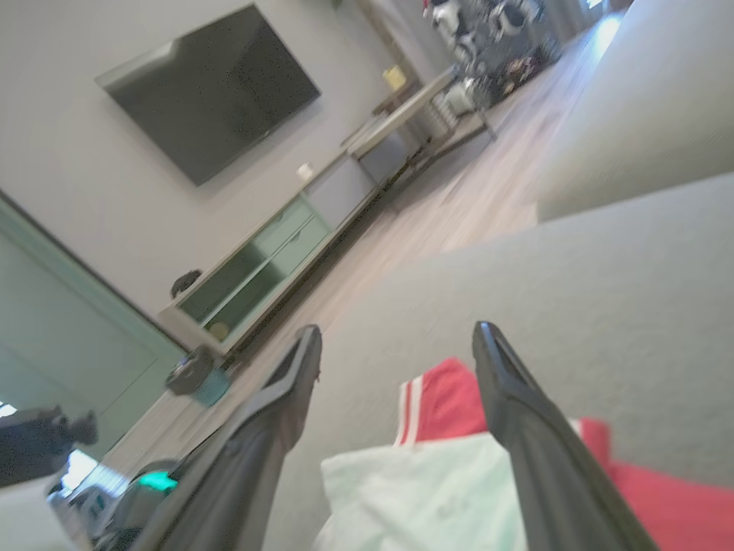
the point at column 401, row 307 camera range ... 46.4cm
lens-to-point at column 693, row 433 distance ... 14.6cm
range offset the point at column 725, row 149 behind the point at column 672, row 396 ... 20.8cm
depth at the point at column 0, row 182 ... 189.1cm
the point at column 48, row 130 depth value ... 199.8cm
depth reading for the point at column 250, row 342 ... 228.3cm
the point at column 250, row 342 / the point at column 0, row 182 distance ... 142.1cm
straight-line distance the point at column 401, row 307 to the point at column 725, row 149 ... 38.8cm
